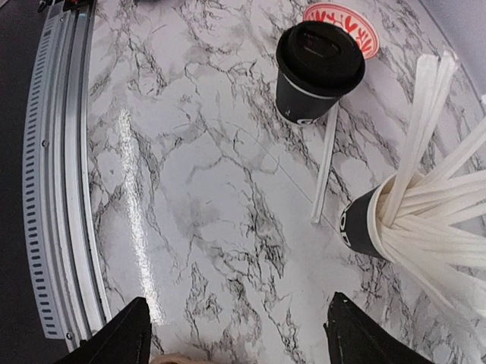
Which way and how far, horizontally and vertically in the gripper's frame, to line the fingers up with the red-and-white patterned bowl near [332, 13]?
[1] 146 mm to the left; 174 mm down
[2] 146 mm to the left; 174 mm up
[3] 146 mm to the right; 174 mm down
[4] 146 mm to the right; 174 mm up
4
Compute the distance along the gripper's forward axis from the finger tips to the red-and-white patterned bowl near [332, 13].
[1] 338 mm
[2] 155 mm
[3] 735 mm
1
